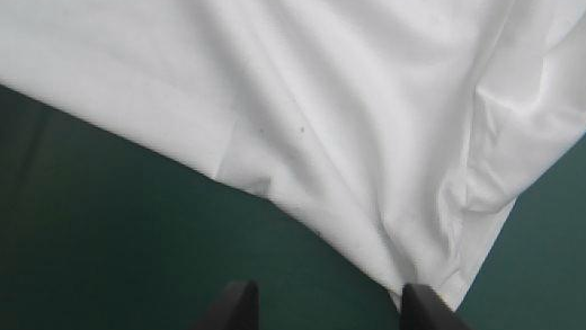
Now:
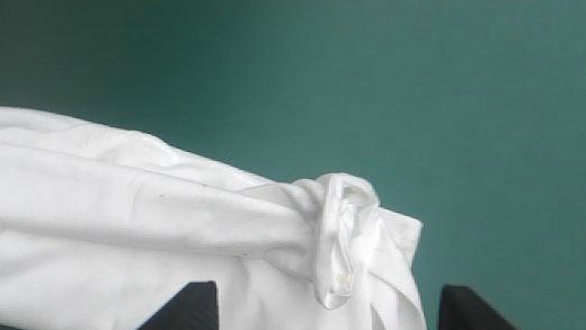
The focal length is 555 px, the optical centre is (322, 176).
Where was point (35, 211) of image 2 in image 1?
out of view
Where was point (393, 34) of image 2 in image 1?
out of view
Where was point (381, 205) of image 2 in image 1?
out of view
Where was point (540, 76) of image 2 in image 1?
out of view
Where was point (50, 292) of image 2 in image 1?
out of view
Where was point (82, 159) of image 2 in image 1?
out of view
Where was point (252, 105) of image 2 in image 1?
out of view
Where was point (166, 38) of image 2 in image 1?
out of view
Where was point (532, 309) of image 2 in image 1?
out of view
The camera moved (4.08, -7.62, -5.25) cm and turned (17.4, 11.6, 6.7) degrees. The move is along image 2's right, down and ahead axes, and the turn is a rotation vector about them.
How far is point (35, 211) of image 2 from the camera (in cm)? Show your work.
In image 1: out of view, so can't triangulate
Depth by eye: about 35.7 cm
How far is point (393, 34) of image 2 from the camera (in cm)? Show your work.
In image 1: out of view, so can't triangulate
Depth by eye: about 42.3 cm
